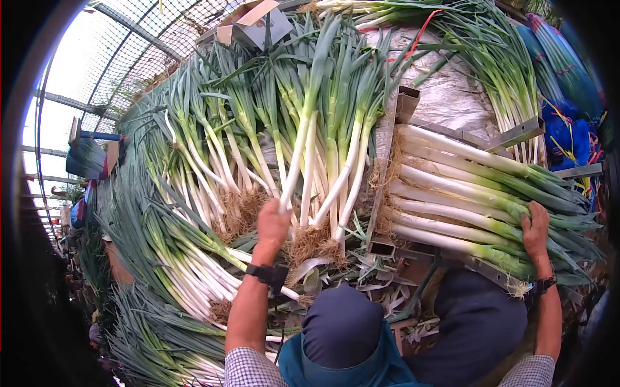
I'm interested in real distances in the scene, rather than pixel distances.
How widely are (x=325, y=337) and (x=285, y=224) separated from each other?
27.3cm

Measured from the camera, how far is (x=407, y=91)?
0.276 meters

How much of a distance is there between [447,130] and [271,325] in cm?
94.3

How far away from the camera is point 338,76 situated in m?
0.565

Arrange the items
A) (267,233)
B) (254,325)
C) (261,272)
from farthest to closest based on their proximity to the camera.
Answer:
(267,233) → (261,272) → (254,325)

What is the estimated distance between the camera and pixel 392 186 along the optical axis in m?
0.391

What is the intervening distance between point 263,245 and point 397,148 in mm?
341

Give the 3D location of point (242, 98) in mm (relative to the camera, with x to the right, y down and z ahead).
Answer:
(-293, -390, 653)

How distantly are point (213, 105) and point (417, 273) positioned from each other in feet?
3.269

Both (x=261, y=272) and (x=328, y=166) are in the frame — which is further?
(x=328, y=166)

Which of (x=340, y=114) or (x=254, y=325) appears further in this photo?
(x=340, y=114)

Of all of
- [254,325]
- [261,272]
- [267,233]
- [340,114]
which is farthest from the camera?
[340,114]

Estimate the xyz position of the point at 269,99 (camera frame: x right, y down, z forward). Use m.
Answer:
(-0.178, -0.360, 0.635)

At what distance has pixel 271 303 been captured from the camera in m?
0.652

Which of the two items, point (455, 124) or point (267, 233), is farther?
point (455, 124)

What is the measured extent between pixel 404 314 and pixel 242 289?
21.41 inches

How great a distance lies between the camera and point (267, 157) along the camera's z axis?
27.96 inches

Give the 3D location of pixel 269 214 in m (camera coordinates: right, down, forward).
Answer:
(-0.113, 0.034, 0.444)

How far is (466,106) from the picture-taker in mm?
568

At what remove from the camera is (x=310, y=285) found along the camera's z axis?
1.891ft

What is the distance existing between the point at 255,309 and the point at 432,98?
2.838 ft

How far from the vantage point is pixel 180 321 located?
61.1 centimetres

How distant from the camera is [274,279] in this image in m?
0.404
